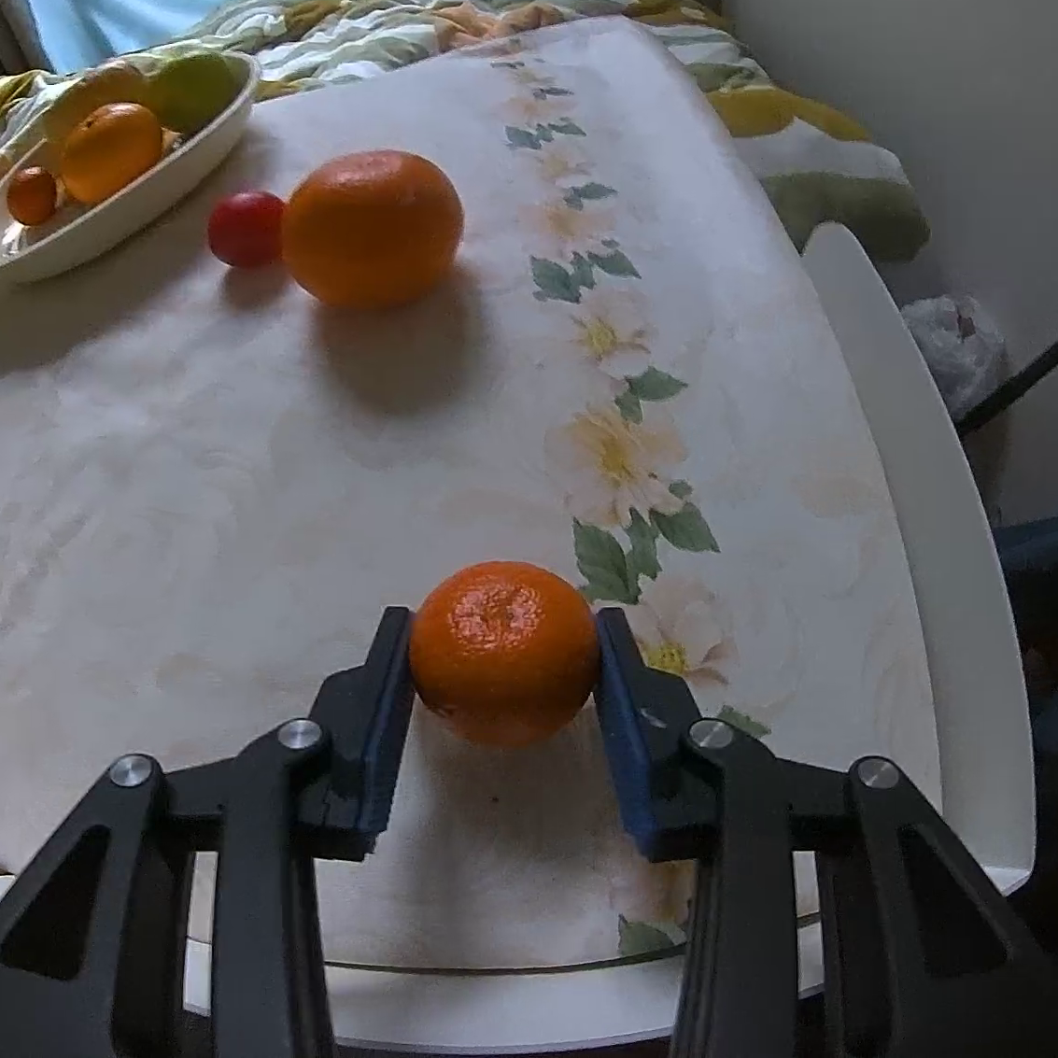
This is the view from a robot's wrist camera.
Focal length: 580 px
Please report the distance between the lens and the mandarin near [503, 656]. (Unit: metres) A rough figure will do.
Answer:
0.10m
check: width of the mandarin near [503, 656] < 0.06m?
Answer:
yes
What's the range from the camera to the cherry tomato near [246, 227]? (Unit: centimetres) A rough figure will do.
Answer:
18cm
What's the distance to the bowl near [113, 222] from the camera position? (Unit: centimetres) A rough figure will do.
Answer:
19cm
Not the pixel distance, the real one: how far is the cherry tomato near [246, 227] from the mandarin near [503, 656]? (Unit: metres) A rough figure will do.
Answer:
0.18m
